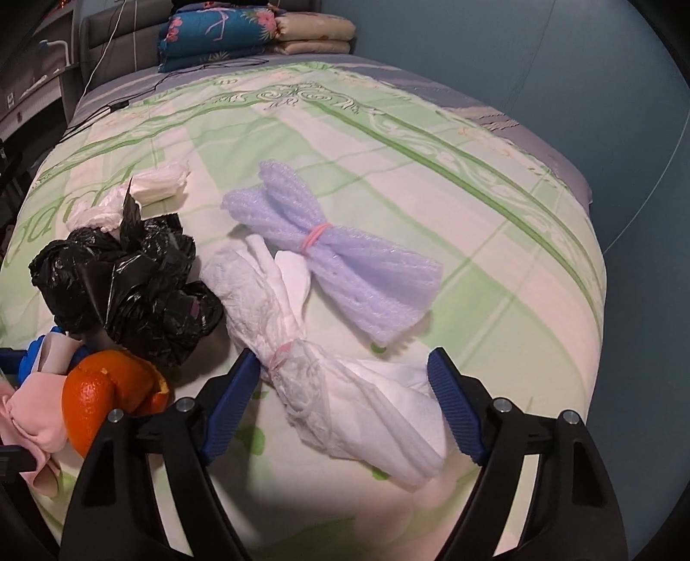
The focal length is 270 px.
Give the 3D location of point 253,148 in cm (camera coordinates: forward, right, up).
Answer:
(26.1, -10.3, 14.9)

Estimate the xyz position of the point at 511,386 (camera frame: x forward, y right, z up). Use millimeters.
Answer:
(122, 96, -61)

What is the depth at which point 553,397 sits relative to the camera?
118 millimetres

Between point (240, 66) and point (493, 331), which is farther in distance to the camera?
point (240, 66)

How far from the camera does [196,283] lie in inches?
4.72

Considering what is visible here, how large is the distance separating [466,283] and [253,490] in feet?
0.575

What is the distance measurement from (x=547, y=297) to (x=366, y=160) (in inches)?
8.90

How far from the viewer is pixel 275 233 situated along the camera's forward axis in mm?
156

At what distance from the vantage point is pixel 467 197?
0.789 ft

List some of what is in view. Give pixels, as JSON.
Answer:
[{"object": "black cable", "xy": [119, 105]}, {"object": "grey headboard", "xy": [120, 30]}]

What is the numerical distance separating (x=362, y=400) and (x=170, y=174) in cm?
22.1

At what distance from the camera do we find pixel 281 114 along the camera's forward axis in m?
0.330

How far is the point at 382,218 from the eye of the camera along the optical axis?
209mm

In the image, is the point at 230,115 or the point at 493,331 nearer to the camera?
the point at 493,331

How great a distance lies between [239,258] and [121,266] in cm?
6.1

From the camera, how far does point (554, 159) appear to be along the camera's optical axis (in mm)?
708

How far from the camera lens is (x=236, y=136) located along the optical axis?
0.911 feet

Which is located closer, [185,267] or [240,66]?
[185,267]
